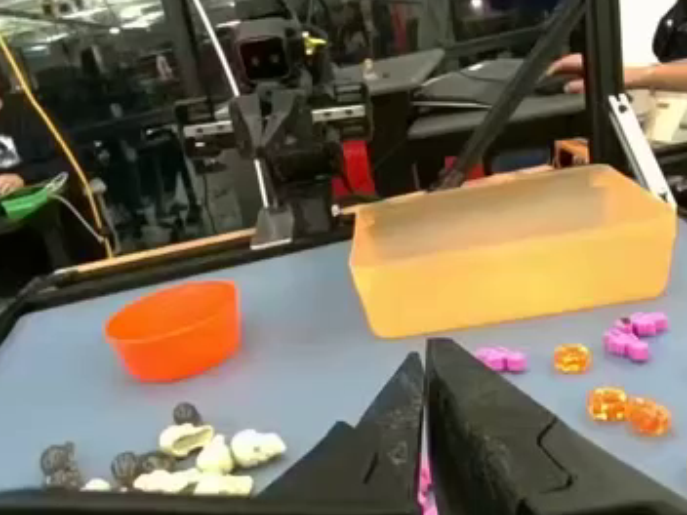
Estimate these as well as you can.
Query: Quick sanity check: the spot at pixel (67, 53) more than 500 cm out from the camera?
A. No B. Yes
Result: A.
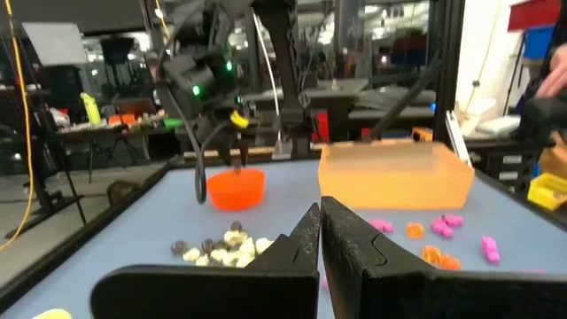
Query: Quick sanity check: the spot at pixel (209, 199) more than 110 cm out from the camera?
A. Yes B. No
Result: B.
